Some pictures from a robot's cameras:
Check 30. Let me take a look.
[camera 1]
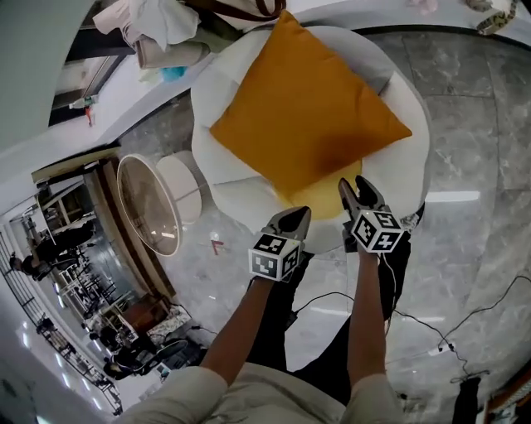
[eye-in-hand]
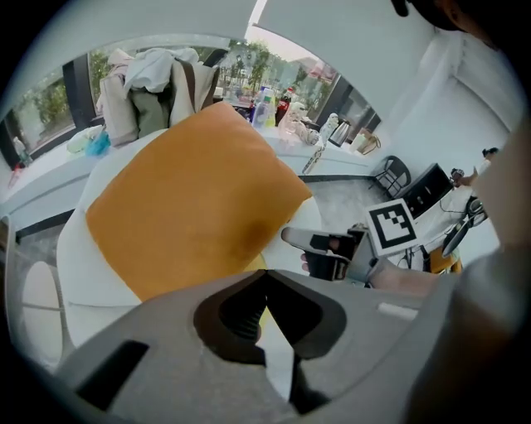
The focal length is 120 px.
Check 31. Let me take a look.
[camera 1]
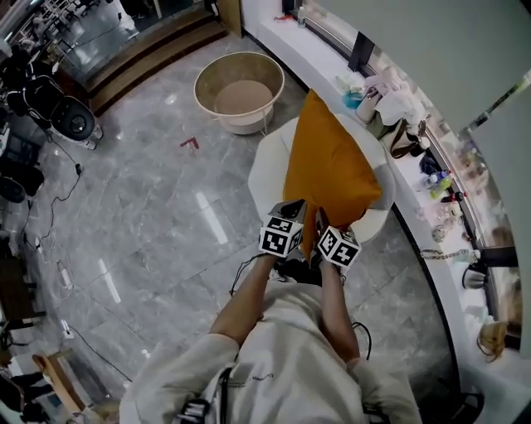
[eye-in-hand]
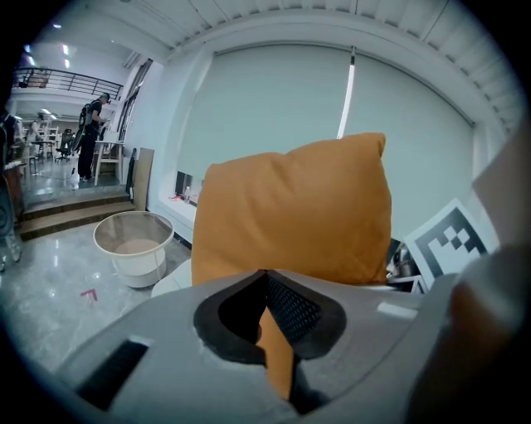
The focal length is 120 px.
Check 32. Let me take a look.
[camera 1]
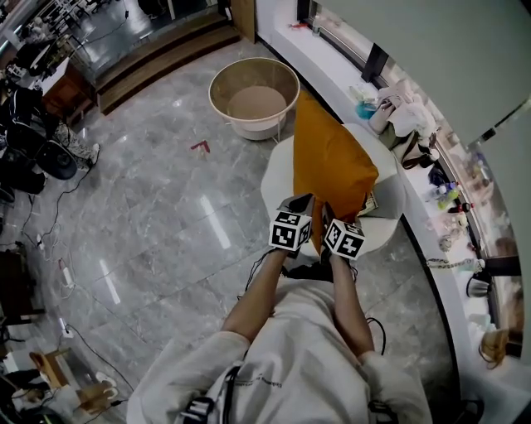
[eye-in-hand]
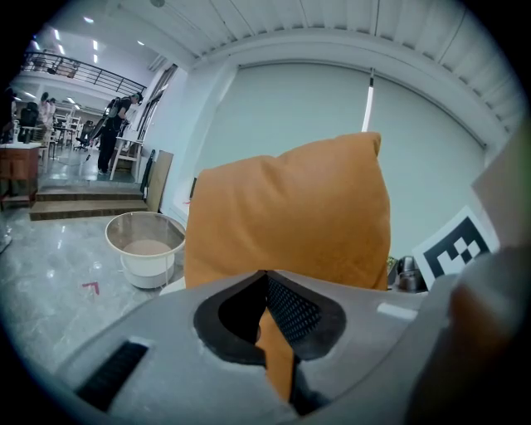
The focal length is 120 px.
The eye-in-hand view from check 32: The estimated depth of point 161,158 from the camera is 163.4 centimeters.
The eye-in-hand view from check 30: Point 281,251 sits 36.7 centimeters from the camera.
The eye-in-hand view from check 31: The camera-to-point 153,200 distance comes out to 146.6 centimeters.
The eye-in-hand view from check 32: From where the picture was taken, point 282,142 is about 108.3 centimeters away.
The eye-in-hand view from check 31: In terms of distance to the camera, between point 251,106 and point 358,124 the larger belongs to point 251,106.
